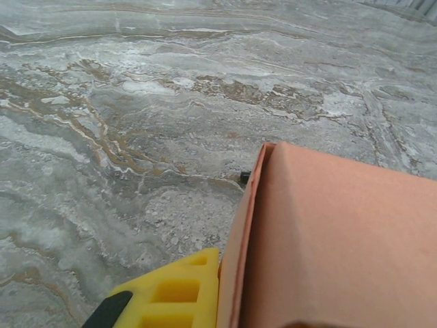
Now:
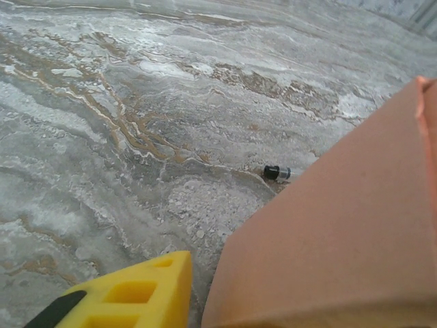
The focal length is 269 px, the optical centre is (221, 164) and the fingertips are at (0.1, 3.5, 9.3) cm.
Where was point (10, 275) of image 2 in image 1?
[1, 285]
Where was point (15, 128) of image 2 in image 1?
[8, 155]
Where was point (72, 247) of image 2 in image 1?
[55, 258]
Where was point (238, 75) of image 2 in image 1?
[219, 85]
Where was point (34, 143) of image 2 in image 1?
[24, 167]
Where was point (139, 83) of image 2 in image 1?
[122, 103]
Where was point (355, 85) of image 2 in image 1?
[342, 82]
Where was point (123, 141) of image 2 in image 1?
[104, 159]
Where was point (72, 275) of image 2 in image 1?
[55, 283]
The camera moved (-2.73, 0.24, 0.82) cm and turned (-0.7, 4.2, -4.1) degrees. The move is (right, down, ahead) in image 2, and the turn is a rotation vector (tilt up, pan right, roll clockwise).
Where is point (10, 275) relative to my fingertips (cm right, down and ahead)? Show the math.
Match in image 1: (1, 285)
Lens distortion: small
Without the rotation = (1, 285) rotated by (0.7, -4.2, 4.1) degrees = (-42, 271)
Disparity in x = -42 - 10 = -52 px
Pixels from centre = -42 - 221 = -263 px
Depth = (focal length * move right - pixels from centre * move ahead) / disparity = (269 * (-2.73) - (-263) * 0.82) / (-52) = (-734.37 - (-215.66)) / (-52) = -518.71 / (-52) = 10.0 cm
Right of the camera = (x - centre x) * depth / focal length = (10 - 221) * 10.0 / 269 = -7.8 cm
Down from the camera = (y - centre y) * depth / focal length = (275 - 164) * 10.0 / 269 = 4.1 cm
Offset = (right, down, depth) - fingertips = (-7.8, 4.1, 10.0) - (0.1, 3.5, 9.3) = (-7.9, 0.6, 0.7) cm
Between the fingers? no
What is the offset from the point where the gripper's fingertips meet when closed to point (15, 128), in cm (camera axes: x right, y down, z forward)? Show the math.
Match in image 1: (8, 155)
Lens distortion: small
Without the rotation = (8, 155) rotated by (0.7, -4.2, 4.1) degrees = (-25, 134)
Disparity in x = -25 - 15 = -40 px
Pixels from centre = -25 - 221 = -246 px
Depth = (focal length * move right - pixels from centre * move ahead) / disparity = (269 * (-2.73) - (-246) * 0.82) / (-40) = (-734.37 - (-201.72)) / (-40) = -532.65 / (-40) = 13.3 cm
Right of the camera: about -10.4 cm
Down from the camera: about -1.8 cm
Offset = (right, down, depth) - fingertips = (-10.4, -1.8, 13.3) - (0.1, 3.5, 9.3) = (-10.5, -5.3, 4.0) cm
Between the fingers? no
